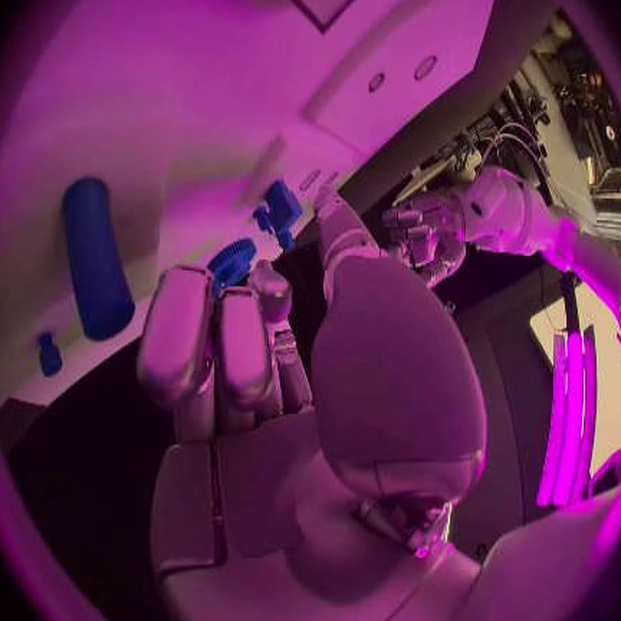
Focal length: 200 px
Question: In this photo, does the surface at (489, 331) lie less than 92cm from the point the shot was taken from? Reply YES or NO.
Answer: NO

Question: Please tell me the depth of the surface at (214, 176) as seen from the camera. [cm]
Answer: 8.6cm

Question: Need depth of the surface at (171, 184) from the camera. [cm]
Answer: 6.9cm

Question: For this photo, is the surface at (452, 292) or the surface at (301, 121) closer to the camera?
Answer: The surface at (301, 121)

